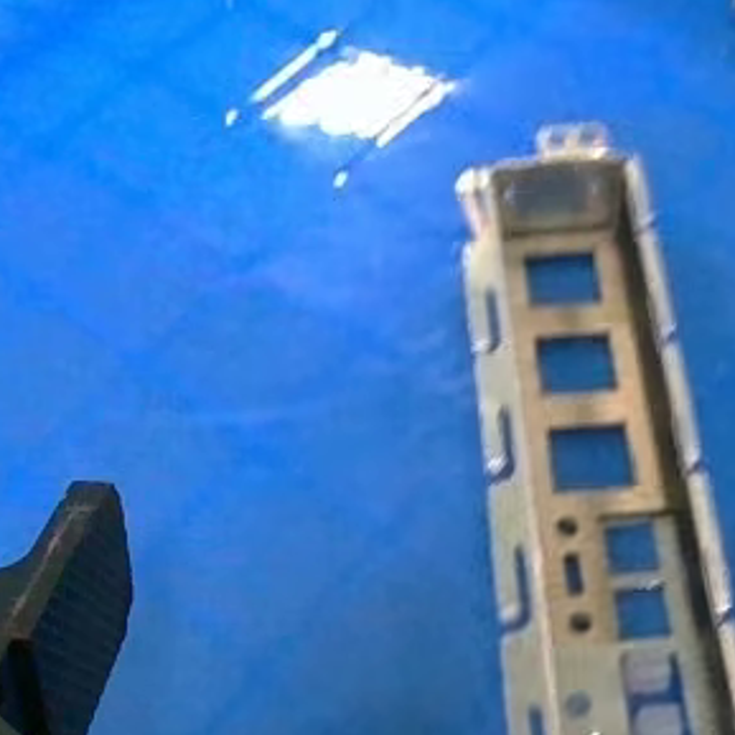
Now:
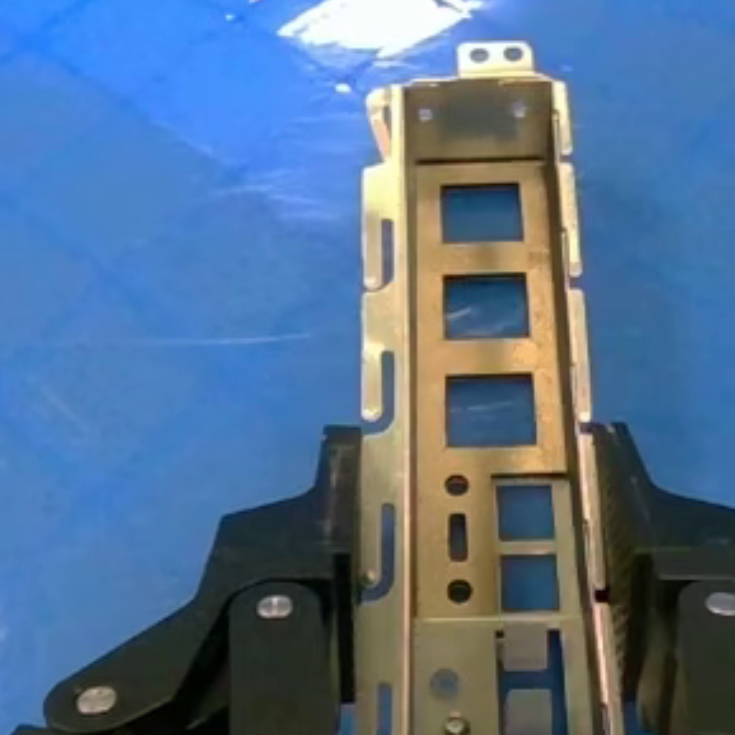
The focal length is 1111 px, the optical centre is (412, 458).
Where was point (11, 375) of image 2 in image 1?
[50, 456]
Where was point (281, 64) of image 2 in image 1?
[285, 158]
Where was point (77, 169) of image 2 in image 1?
[100, 262]
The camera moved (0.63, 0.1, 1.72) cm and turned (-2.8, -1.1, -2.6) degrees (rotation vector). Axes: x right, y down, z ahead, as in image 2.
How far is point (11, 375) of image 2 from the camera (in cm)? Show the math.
Match in image 1: (50, 456)
Lens distortion: small
Without the rotation = (50, 456) rotated by (2.8, 1.1, 2.6) degrees = (75, 386)
Shift in x = 75 - 11 = 64 px
Pixels from centre = 75 - 412 = -337 px
Depth = (focal length * move right - pixels from centre * move ahead) / shift = (1111 * 0.63 - (-337) * 1.72) / 64 = (699.93 - (-579.64)) / 64 = 1279.57 / 64 = 20.0 cm
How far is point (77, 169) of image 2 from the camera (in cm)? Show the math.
Match in image 1: (100, 262)
Lens distortion: small
Without the rotation = (100, 262) rotated by (2.8, 1.1, 2.6) degrees = (130, 193)
Shift in x = 130 - 77 = 53 px
Pixels from centre = 130 - 412 = -282 px
Depth = (focal length * move right - pixels from centre * move ahead) / shift = (1111 * 0.63 - (-282) * 1.72) / 53 = (699.93 - (-485.04)) / 53 = 1184.97 / 53 = 22.4 cm
